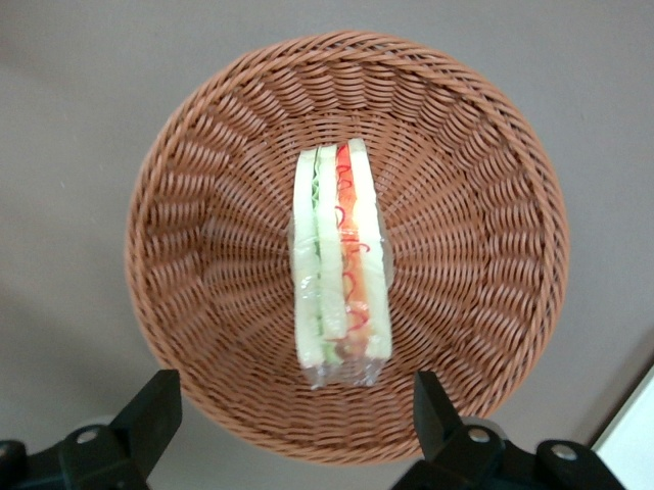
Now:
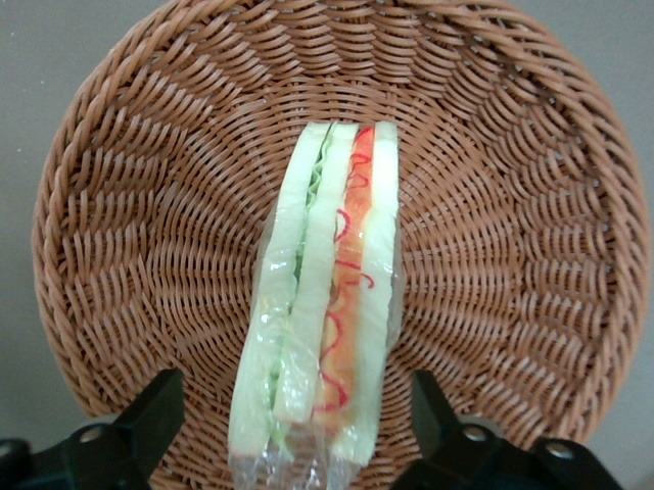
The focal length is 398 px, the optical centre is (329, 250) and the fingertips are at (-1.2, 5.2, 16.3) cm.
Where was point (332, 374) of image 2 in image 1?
[355, 308]
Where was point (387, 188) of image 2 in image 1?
[366, 183]
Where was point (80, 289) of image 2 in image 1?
[165, 308]
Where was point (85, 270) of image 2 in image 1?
[165, 293]
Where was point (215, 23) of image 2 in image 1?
[223, 101]
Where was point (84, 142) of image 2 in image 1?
[151, 202]
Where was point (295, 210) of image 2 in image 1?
[307, 213]
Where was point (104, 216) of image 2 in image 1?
[170, 252]
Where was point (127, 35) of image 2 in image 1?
[167, 123]
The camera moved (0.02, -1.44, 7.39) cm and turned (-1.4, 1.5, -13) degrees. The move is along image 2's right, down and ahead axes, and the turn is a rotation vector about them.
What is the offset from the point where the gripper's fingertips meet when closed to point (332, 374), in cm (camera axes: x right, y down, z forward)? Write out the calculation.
In image 1: (355, 308)
Lens distortion: small
With the camera's turn undone = (355, 308) rotated by (1.4, -1.5, 13) degrees = (332, 301)
Parallax in y = 301 - 374 = -73 px
Pixels from centre = 301 - 250 = 51 px
Depth = (focal length × move down - pixels from centre × move ahead) / parallax = (398 × (-1.44) - 51 × 7.39) / (-73) = (-573.12 - 376.89) / (-73) = -950.01 / (-73) = 13.0 cm
Right of the camera = (x - centre x) × depth / focal length = (332 - 329) × 13.0 / 398 = 0.1 cm
Down from the camera = (y - centre y) × depth / focal length = (374 - 250) × 13.0 / 398 = 4.1 cm
From the fingertips = (right, down, depth) - fingertips = (0.1, 4.1, 13.0) - (-1.2, 5.2, 16.3) = (1.3, -1.1, -3.3) cm
Between the fingers? maybe
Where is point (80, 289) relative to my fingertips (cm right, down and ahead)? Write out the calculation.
In image 1: (165, 308)
Lens distortion: small
With the camera's turn undone = (165, 308) rotated by (1.4, -1.5, 13) degrees = (145, 259)
Parallax in x = 145 - 80 = 65 px
Pixels from centre = 145 - 329 = -184 px
Depth = (focal length × move right - pixels from centre × move ahead) / parallax = (398 × 0.02 - (-184) × 7.39) / 65 = (7.96 - (-1359.76)) / 65 = 1367.72 / 65 = 21.0 cm
Right of the camera ≈ -13.3 cm
Down from the camera ≈ 2.1 cm
From the fingertips = (right, down, depth) - fingertips = (-13.3, 2.1, 21.0) - (-1.2, 5.2, 16.3) = (-12.1, -3.1, 4.7) cm
Between the fingers? no
